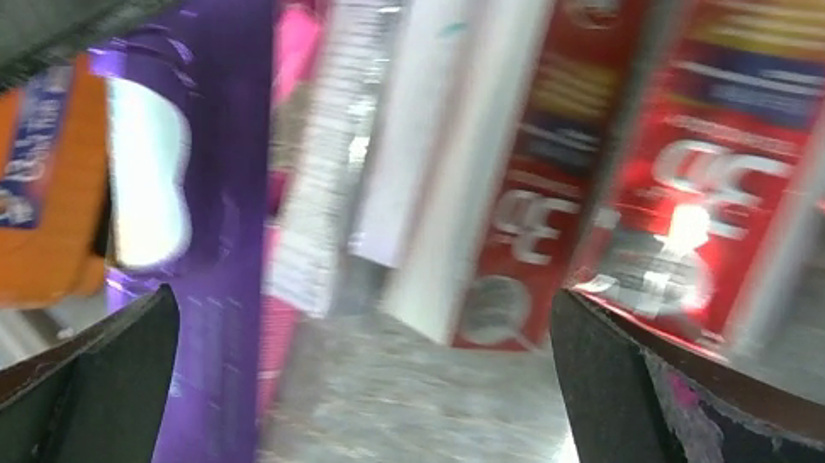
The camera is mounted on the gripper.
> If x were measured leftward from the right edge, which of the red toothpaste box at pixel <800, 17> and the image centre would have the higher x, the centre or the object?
the centre
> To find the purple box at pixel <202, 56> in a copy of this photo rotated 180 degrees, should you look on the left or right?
right
